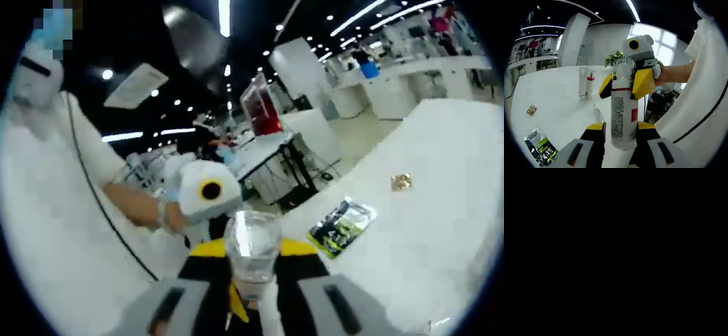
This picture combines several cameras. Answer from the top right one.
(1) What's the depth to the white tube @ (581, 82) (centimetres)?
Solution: 33.3
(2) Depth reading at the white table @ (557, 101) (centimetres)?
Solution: 28.8
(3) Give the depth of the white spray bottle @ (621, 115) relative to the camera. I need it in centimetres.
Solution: 8.7
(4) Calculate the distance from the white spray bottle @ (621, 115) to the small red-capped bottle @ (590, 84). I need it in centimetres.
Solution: 33.4
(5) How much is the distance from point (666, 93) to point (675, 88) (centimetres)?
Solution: 96.2
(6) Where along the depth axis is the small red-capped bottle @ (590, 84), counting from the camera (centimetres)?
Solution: 37.5
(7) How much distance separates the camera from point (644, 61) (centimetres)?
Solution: 15.5
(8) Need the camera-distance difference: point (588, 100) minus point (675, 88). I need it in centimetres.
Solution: -155.4
